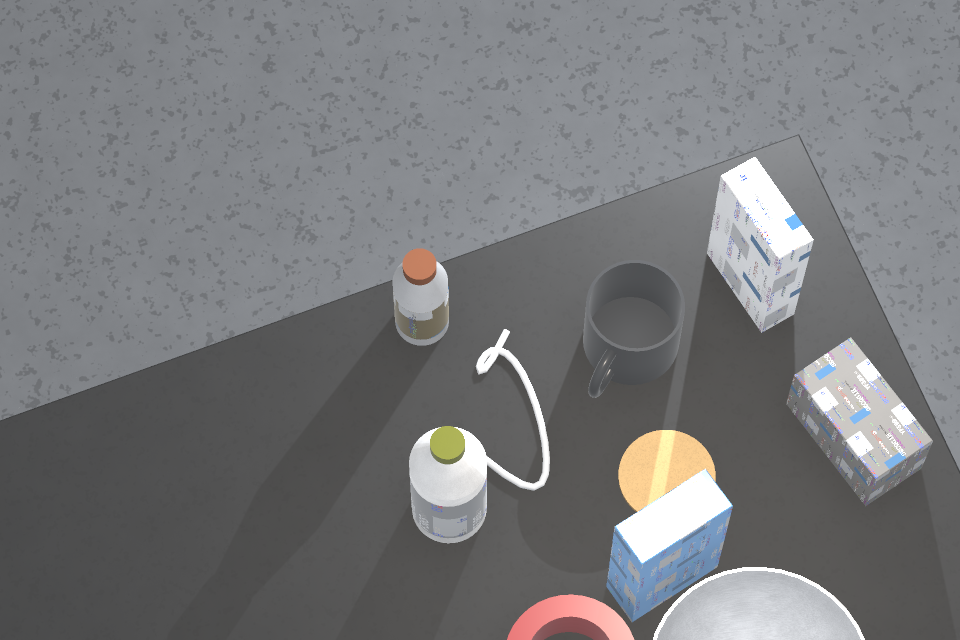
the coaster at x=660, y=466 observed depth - 268 cm
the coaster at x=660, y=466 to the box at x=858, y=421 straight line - 19 cm
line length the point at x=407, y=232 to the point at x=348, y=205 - 8 cm
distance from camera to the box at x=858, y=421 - 262 cm
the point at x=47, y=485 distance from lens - 267 cm
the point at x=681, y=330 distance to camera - 268 cm
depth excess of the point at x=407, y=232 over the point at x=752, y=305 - 90 cm
